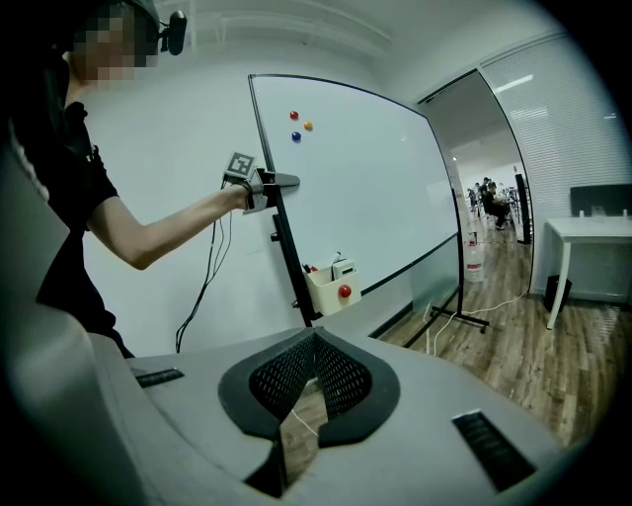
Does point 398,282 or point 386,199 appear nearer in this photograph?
point 386,199

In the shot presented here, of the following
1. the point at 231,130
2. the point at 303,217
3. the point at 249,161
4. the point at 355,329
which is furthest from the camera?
the point at 355,329

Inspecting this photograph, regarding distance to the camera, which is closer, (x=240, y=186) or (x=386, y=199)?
(x=240, y=186)

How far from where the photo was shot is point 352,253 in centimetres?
53.2

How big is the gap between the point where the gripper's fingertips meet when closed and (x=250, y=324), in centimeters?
89.0

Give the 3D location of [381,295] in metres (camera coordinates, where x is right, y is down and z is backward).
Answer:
(0.535, 0.363, -1.160)

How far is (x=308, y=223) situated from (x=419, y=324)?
139.1 centimetres

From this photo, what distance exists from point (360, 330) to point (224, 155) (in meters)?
1.57

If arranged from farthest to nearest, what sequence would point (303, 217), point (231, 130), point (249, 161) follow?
1. point (231, 130)
2. point (303, 217)
3. point (249, 161)

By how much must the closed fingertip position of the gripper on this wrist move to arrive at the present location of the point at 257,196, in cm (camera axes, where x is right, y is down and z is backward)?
(-13.9, -18.7, -23.0)

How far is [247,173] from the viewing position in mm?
304

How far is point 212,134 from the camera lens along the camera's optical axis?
26.40 inches

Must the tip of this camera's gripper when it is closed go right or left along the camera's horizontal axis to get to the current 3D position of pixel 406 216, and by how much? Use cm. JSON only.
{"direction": "right", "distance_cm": 43.6}

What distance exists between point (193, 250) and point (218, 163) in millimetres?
520

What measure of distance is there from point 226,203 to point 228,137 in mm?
803

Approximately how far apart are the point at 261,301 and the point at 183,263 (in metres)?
0.49

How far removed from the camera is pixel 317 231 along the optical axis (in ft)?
1.58

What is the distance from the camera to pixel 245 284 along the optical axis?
2.590 feet

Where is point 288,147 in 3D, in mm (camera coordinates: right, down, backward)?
(-94, -344, -433)

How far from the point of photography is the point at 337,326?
3.326ft

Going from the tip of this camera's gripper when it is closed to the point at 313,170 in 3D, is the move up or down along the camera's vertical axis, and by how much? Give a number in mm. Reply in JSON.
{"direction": "up", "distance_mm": 326}

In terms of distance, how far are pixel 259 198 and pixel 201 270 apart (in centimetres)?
63.5

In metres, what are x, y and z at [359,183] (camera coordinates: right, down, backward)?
(0.165, -0.264, -0.537)

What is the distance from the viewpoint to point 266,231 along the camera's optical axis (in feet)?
2.72

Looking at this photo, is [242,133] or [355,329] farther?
[355,329]

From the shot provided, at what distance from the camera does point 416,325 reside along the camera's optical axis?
1.14 meters

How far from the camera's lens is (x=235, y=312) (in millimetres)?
763
